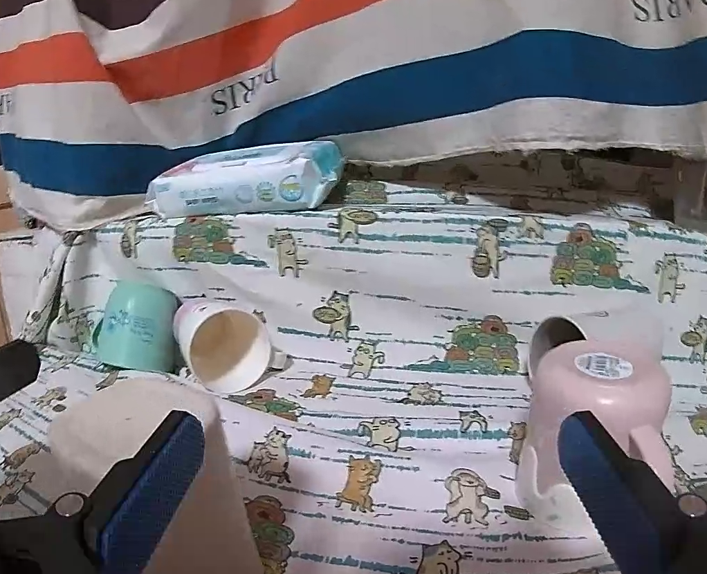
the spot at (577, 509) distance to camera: 18.5 centimeters
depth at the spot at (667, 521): 5.4 centimeters
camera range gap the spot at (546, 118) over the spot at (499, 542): 12.6 centimeters
